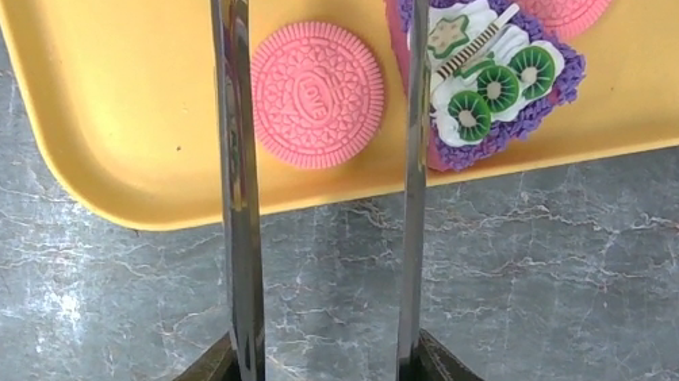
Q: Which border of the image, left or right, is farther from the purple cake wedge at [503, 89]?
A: Left
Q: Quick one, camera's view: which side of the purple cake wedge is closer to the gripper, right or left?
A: Left
